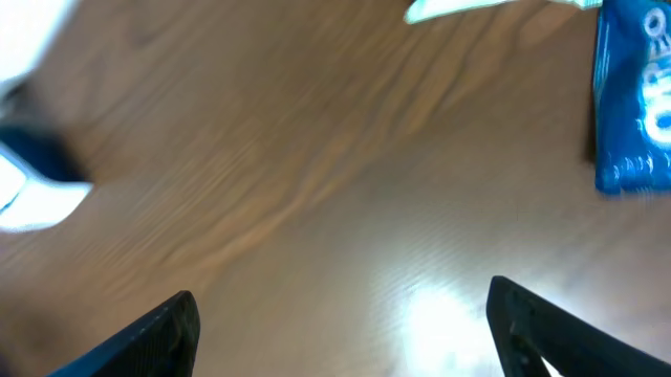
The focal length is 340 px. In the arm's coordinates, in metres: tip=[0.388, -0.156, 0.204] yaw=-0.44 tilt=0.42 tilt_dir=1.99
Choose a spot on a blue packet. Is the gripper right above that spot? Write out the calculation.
Blue packet: at (632, 59)
Where the gripper would land: (413, 190)
Offset right in the image: about 0.139 m
Offset up in the image: about 0.097 m
Image right, in the arm's axes = (cos(yaw), sin(yaw)) = (cos(-0.44), sin(-0.44)) = (0.905, -0.426)
Image up, in the arm's axes = (-sin(yaw), cos(yaw)) = (0.426, 0.905)
Move = offset right * image right + offset up * image up = 0.139 * (0.905, -0.426) + 0.097 * (0.426, 0.905) = (0.167, 0.029) m
Goal = tip + move = (0.388, -0.156) + (0.167, 0.029) = (0.555, -0.127) m
Length of the move = sqrt(0.167^2 + 0.029^2) = 0.169 m
Lined up (within 0.02 m)? 0.169 >= 0.02, so no
